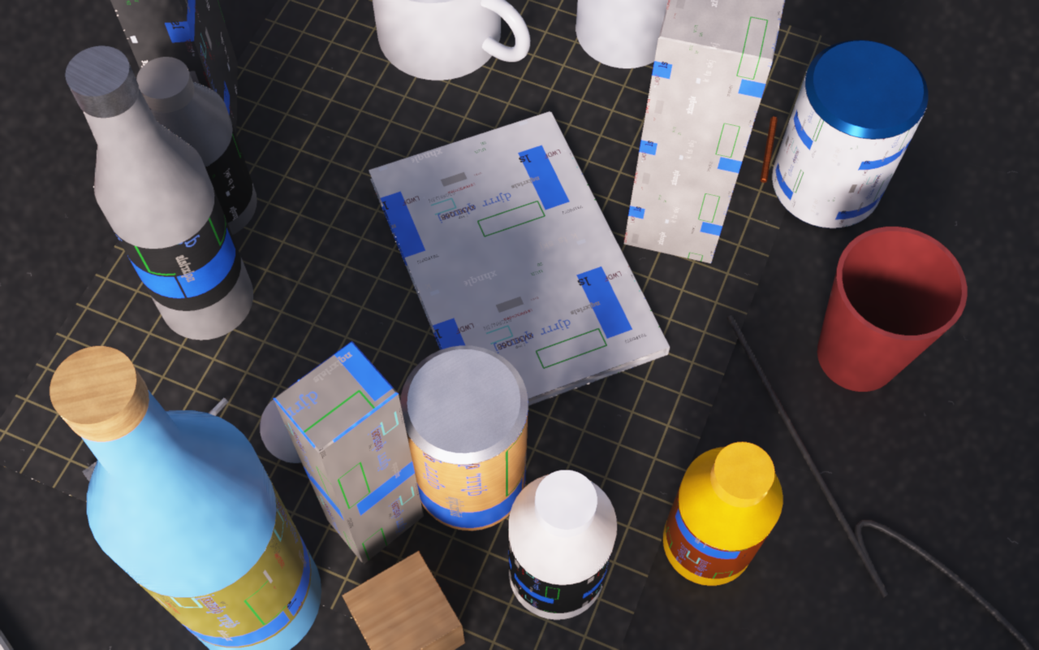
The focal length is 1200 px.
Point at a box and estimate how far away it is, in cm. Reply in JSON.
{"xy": [699, 121], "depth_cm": 66.3}
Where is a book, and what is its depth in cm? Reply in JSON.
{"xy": [519, 257], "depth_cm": 77.9}
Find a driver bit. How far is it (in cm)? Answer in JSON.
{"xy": [769, 149], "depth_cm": 82.8}
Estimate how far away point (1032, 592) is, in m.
0.697
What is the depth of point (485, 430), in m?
0.607
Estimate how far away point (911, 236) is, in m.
0.695
